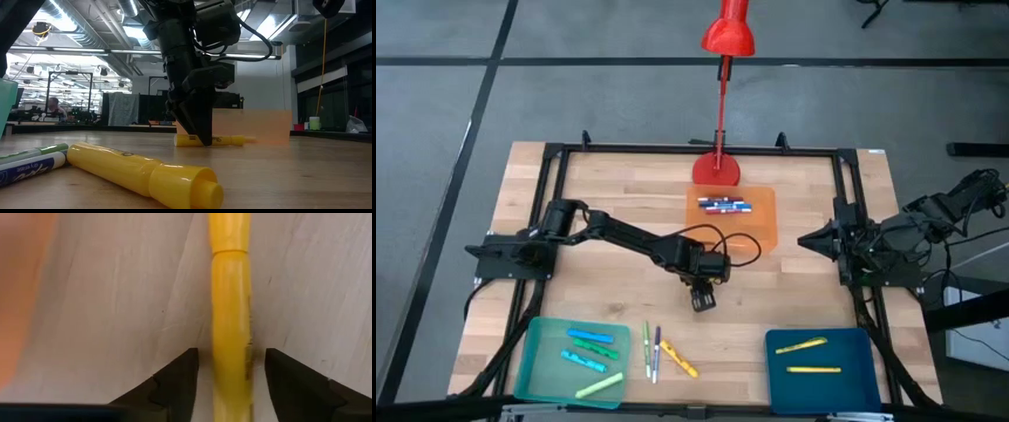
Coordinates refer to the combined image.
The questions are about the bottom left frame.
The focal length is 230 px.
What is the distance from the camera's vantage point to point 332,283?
0.334 ft

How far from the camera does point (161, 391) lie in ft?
0.212

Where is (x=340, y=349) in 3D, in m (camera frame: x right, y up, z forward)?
(0.074, -0.015, 0.104)

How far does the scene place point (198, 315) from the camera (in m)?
0.103

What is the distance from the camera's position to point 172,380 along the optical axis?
0.234 ft

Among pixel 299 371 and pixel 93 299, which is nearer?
pixel 299 371

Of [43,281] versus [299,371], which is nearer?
[299,371]

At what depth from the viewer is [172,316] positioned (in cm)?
10.3

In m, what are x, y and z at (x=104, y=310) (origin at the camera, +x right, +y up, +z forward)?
(-0.035, 0.003, 0.103)

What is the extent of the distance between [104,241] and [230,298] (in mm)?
59

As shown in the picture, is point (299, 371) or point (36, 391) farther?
point (36, 391)

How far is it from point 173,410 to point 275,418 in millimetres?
38

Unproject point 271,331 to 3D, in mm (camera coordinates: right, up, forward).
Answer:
(39, -6, 103)

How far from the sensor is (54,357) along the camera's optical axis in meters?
0.104

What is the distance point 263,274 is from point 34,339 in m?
0.104

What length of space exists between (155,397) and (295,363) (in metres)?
0.053

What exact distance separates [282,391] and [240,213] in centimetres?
6.7

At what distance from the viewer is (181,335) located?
4.07 inches

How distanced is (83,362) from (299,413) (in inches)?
3.46

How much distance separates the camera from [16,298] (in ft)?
0.335

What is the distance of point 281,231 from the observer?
10.0 centimetres
